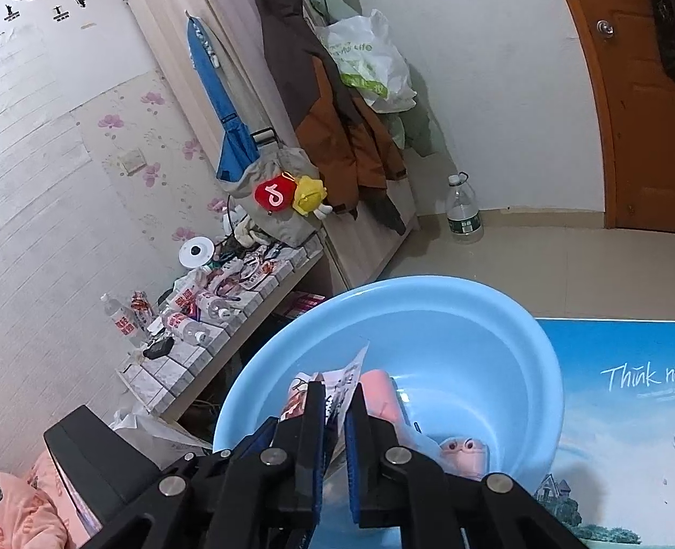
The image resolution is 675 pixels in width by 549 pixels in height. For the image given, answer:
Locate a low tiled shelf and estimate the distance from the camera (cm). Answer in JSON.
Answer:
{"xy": [202, 345], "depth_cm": 80.3}

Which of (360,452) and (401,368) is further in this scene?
(401,368)

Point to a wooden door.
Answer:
[664,98]

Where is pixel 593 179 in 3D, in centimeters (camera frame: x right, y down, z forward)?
(111.8, -44.8, 107.9)

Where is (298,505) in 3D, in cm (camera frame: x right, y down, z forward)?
(-0.9, 5.3, 6.1)

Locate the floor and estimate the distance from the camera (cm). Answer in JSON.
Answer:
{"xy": [492, 269], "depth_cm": 126.2}

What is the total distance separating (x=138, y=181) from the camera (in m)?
1.01

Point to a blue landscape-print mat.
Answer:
(653,420)

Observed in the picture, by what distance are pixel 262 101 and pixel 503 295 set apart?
3.081 feet

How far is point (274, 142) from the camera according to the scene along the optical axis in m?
0.93

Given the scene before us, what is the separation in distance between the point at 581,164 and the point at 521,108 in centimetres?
35.1

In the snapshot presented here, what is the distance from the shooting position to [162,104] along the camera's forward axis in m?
1.04

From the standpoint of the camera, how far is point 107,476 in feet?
0.26

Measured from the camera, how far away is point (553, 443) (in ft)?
0.41

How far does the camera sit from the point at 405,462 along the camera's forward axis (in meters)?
0.07

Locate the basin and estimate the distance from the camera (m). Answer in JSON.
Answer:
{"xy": [465, 302], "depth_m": 0.262}

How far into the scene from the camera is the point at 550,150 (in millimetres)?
1134

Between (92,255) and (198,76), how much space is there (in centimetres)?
71.1

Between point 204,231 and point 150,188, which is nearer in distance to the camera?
point 150,188

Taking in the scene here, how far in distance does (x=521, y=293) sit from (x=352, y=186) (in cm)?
72.7

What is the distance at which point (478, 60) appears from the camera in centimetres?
106.4

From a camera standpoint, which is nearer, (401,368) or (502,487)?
(502,487)
